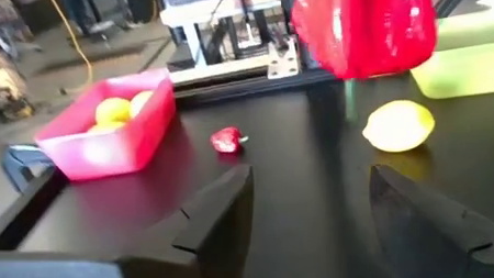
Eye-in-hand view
- I'd like to know the width of the yellow fruit located at 399,128.
- 5.8 centimetres
